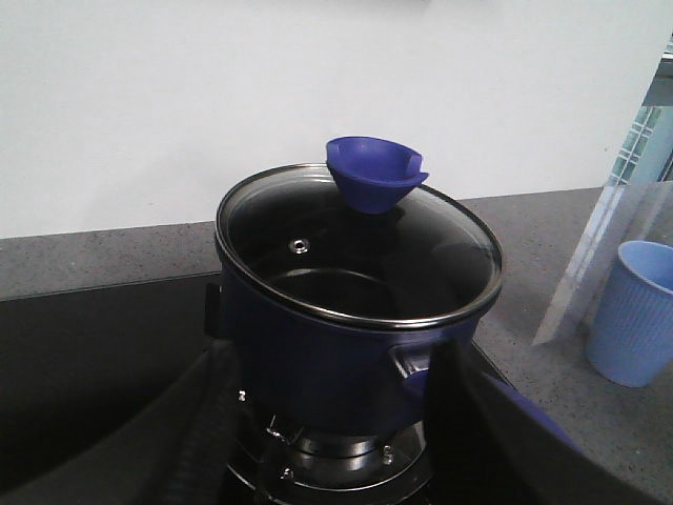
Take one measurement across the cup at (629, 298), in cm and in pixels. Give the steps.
Physical size ≈ 12.1 cm
Edge pixels: (629, 242), (629, 386)
Apparent size = 386 - 242 = 144 px
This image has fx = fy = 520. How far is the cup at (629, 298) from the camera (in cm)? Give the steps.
Depth = focal length * physical size / apparent size = 520 * 12.1 / 144 = 43.7 cm
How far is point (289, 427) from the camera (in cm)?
29.5
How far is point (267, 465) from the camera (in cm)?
31.7
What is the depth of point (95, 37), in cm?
42.5
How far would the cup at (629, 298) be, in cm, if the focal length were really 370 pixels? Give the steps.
Depth = focal length * physical size / apparent size = 370 * 12.1 / 144 = 31.1 cm
